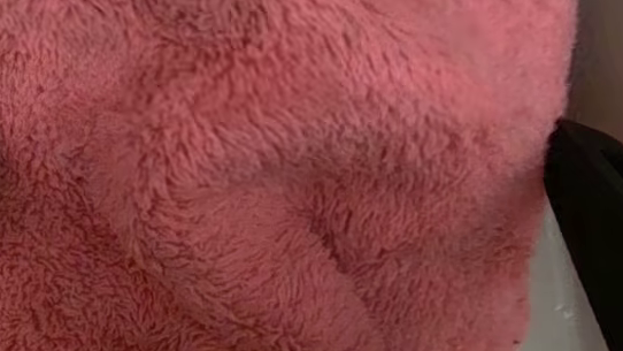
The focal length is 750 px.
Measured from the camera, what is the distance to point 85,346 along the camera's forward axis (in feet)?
0.374

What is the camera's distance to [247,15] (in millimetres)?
95

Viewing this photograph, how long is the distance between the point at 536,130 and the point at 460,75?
0.065ft

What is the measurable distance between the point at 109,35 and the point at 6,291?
4.5 cm

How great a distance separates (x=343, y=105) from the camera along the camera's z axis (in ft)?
0.333

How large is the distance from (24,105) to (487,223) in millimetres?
73

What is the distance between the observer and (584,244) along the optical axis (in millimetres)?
114

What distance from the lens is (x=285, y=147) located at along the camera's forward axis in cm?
10.1

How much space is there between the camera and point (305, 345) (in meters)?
0.114

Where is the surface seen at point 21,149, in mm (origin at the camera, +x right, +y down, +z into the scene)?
(-43, -4, 105)

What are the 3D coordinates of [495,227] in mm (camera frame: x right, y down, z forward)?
(28, 8, 123)

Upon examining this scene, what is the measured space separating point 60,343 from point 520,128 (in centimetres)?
7.9

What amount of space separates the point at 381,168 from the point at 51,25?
5.0 centimetres

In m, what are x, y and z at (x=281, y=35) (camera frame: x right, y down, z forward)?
(-0.004, -0.018, 0.096)

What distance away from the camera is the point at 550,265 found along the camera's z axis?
0.183 m

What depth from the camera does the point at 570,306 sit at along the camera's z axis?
185 mm

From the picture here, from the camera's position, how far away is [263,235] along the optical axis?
0.347ft

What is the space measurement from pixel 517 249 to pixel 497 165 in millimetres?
19
